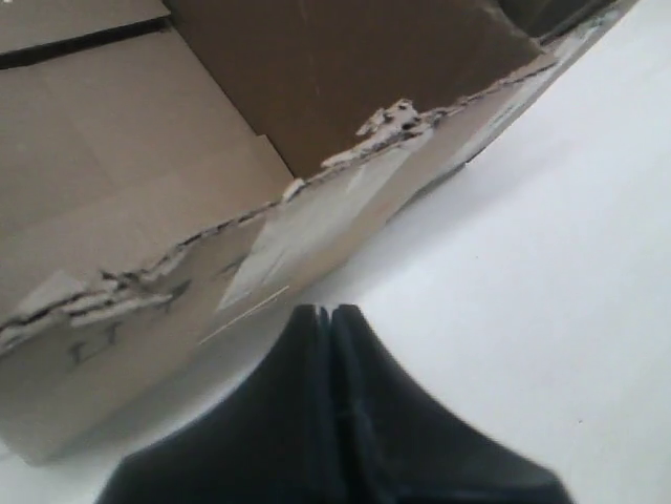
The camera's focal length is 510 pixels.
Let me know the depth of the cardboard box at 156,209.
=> 314 millimetres
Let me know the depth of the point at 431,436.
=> 66 millimetres
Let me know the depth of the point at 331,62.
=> 275 millimetres
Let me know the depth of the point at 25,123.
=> 312 millimetres
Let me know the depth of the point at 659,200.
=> 484 millimetres
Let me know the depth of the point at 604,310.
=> 400 millimetres
